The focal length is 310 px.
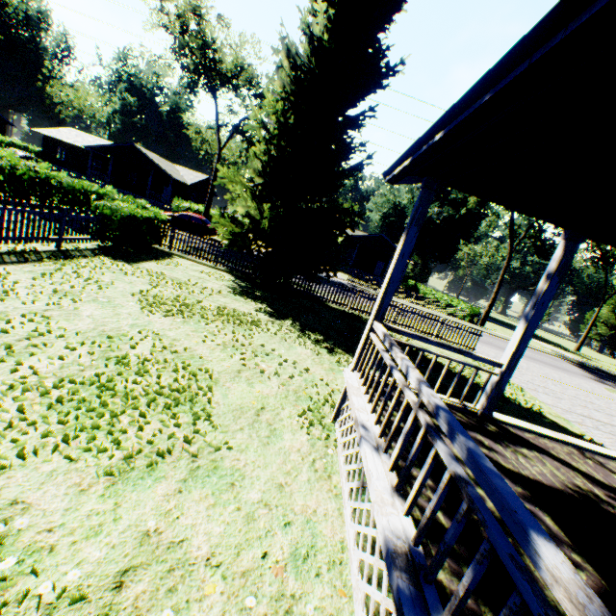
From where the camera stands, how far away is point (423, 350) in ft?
17.8

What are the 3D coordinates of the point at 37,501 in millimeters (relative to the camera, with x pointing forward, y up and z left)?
(2809, -1769, 2471)

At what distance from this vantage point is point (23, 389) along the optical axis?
13.0 feet

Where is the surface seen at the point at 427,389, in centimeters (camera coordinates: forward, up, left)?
(288, -76, -112)

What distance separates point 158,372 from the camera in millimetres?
5375

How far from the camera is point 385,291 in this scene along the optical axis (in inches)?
203

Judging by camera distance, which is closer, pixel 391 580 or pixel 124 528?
pixel 391 580

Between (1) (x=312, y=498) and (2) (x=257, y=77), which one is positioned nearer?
(1) (x=312, y=498)

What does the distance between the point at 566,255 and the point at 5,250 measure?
1303 centimetres

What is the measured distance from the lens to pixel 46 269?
816 cm

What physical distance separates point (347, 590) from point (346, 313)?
1343 cm

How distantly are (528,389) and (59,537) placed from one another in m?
16.0

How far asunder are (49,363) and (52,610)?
3.51 meters

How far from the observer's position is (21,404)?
372 cm

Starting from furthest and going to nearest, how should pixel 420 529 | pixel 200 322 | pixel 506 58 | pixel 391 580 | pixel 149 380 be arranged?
pixel 200 322
pixel 149 380
pixel 420 529
pixel 391 580
pixel 506 58

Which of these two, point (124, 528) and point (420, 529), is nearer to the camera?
point (420, 529)

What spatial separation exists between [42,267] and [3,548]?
26.6 feet

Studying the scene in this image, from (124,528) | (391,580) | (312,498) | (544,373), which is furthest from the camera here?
(544,373)

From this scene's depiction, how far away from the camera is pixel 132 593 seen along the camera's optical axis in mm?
2416

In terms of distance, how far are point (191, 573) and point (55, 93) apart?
325 ft

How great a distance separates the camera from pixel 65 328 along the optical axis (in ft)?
18.5

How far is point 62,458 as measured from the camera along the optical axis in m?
3.29

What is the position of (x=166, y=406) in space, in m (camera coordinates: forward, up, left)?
(4.53, -1.45, 2.07)
